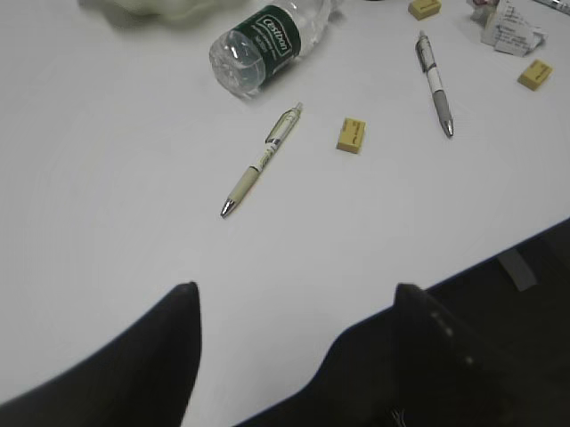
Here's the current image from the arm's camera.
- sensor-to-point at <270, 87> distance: 45.9 cm
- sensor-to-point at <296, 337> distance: 33.6 cm
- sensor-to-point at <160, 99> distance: 44.8 cm
